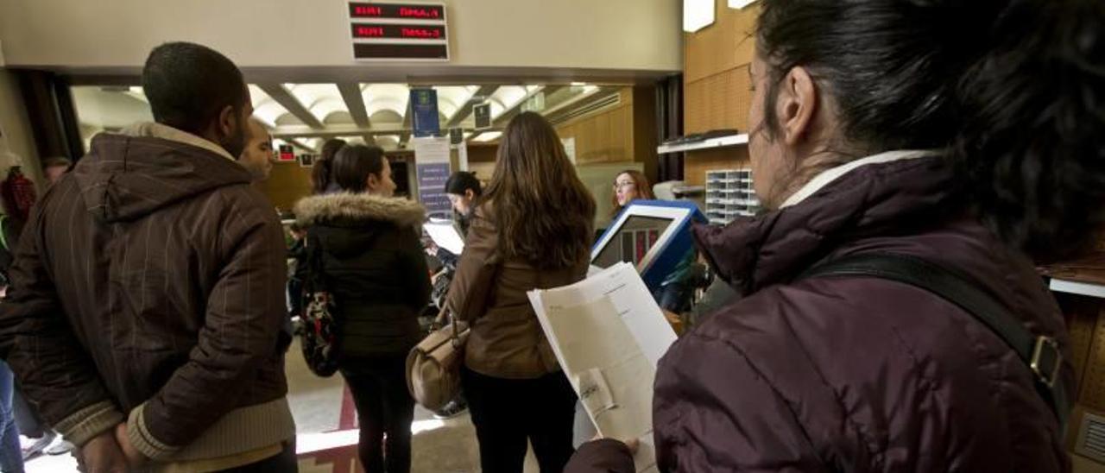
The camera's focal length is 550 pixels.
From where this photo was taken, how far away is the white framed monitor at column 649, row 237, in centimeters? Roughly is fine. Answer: 134
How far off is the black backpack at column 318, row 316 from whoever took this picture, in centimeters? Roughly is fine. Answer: 165
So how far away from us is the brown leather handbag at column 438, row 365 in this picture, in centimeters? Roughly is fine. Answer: 143
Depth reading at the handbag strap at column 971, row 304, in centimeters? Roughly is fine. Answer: 56
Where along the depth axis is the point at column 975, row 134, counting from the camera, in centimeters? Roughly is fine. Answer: 56
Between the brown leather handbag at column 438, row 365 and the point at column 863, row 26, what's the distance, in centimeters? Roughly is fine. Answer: 119
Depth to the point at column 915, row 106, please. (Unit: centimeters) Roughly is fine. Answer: 59
